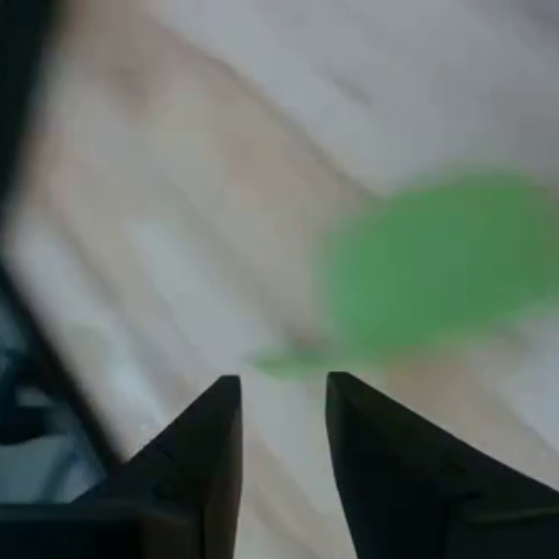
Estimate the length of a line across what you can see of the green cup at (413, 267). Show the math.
True span ≈ 5.9 cm
Edges: (393, 194), (436, 348)
Span in pixels = √((436 − 393)² + (348 − 194)²) = 160 px
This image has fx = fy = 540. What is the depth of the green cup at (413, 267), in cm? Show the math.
Distance = focal length × true span / span in pixels = 540 × 5.9 / 160 = 19.9 cm
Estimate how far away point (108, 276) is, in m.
0.343
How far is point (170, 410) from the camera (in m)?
0.319
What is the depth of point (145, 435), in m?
0.340
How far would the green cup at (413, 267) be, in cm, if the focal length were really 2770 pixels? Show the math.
Distance = focal length × true span / span in pixels = 2770 × 5.9 / 160 = 102.1 cm
